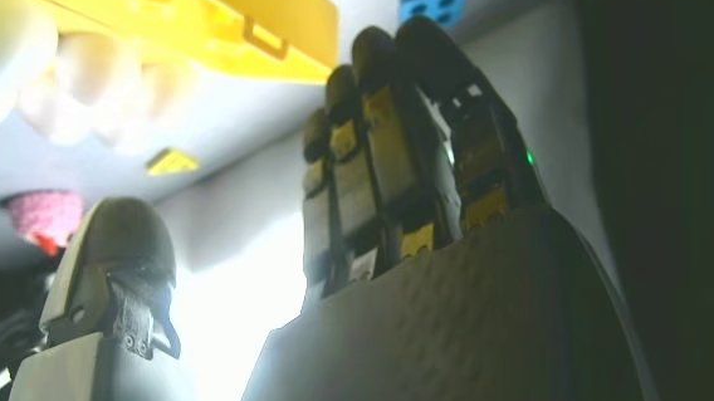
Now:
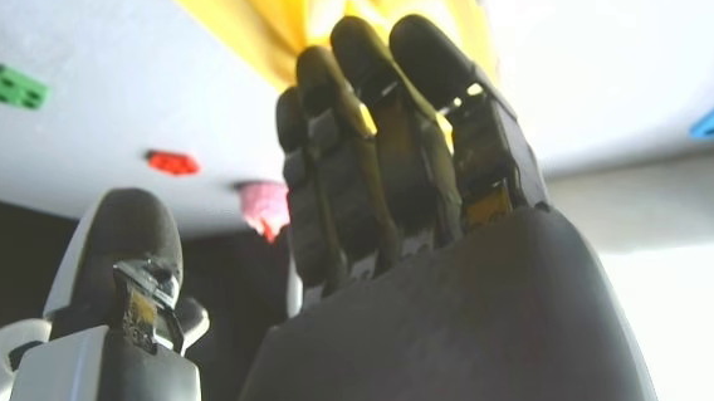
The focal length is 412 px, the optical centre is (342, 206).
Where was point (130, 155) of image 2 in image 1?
out of view
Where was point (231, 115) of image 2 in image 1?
out of view
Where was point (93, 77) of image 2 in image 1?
out of view
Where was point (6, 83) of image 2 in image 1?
out of view
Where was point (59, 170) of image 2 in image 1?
out of view
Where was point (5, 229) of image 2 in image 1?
out of view
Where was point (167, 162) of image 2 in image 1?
out of view
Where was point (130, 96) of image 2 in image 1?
out of view
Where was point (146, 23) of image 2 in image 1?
out of view
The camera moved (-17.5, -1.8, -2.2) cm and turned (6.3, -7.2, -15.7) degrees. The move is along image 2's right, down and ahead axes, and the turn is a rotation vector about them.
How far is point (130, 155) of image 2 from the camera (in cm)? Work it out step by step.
In image 1: out of view, so can't triangulate
Estimated depth ≈ 43.7 cm
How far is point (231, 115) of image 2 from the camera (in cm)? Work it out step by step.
In image 1: out of view, so can't triangulate
Estimated depth ≈ 35.1 cm
